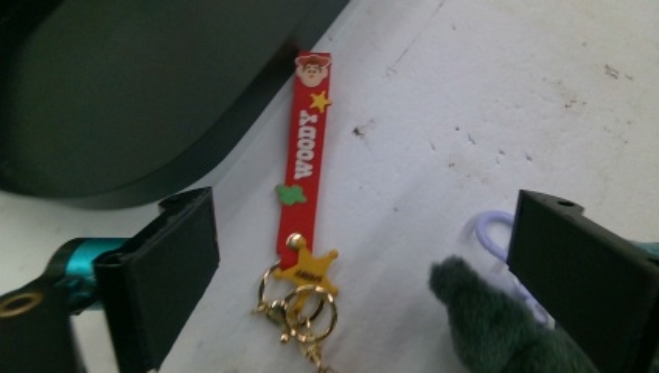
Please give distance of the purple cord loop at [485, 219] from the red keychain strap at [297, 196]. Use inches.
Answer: 3.6 inches
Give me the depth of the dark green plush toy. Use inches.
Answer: 4.5 inches
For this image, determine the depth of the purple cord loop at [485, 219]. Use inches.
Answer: 6.4 inches
